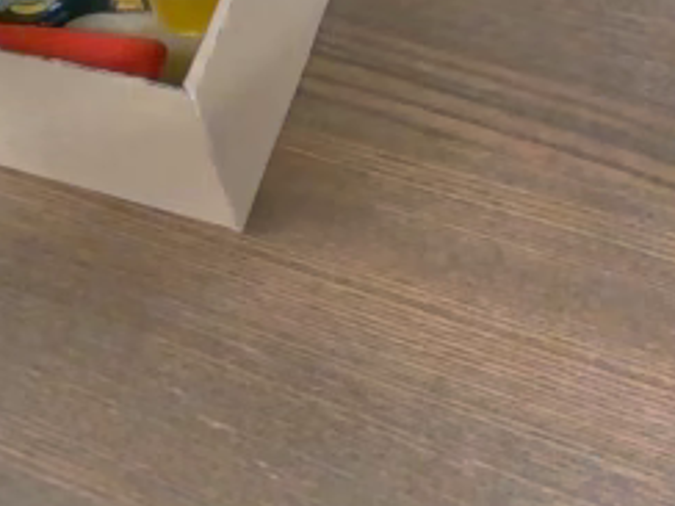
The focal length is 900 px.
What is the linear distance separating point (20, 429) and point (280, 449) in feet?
0.309

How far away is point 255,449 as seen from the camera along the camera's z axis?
30.8 cm

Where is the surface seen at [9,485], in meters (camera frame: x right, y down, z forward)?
(-0.116, 0.082, 0.307)

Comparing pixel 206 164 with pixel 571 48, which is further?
pixel 571 48

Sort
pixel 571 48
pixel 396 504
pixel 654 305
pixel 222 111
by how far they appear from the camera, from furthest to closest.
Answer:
1. pixel 571 48
2. pixel 654 305
3. pixel 396 504
4. pixel 222 111

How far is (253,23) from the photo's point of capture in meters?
0.276

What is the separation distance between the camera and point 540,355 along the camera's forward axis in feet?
1.038

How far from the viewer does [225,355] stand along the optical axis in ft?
1.051

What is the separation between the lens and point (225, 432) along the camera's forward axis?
31.1 centimetres

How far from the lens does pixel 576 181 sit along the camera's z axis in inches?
13.34

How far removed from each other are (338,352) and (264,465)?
0.155 feet

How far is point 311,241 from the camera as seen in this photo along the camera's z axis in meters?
0.334

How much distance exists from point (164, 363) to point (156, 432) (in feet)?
0.081

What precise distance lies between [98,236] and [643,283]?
198mm

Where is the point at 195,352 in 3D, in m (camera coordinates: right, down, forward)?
(-0.052, 0.036, 0.321)

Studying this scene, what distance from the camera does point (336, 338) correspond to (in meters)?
0.321

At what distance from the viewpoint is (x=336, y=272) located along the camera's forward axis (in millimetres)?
330

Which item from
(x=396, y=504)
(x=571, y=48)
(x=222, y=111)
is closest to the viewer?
(x=222, y=111)

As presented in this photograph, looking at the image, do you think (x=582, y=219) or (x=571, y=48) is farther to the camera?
(x=571, y=48)

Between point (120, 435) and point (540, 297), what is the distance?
0.510ft

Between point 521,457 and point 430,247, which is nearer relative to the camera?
point 521,457

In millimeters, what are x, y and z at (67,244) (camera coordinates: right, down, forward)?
(-104, -3, 338)
